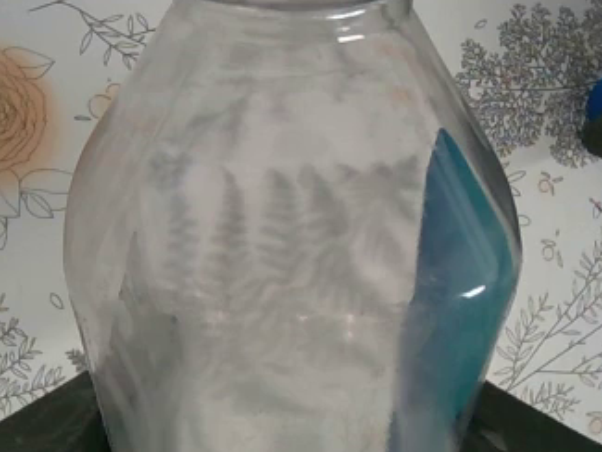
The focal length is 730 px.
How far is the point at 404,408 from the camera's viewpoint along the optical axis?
84mm

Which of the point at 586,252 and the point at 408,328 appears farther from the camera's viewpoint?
the point at 586,252

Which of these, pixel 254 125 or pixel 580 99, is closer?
pixel 254 125

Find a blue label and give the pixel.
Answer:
[452,354]

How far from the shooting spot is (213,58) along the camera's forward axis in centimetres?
7.4

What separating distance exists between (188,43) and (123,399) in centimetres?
4.3

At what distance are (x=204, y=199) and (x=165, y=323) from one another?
0.014 m

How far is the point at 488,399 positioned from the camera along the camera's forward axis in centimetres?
10.2

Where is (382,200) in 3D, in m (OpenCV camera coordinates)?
(0.009, -0.003, 0.078)

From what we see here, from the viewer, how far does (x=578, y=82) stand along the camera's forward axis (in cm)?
31.1

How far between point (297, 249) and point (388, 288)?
0.011m

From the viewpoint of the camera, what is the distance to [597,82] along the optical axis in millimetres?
313

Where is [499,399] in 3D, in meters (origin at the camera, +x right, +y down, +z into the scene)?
(0.028, 0.024, 0.103)

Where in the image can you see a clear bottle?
[289, 276]

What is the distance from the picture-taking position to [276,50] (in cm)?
7.2

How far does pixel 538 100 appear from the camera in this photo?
0.305m

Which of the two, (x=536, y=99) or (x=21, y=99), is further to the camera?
(x=536, y=99)

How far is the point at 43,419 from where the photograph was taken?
8.8cm
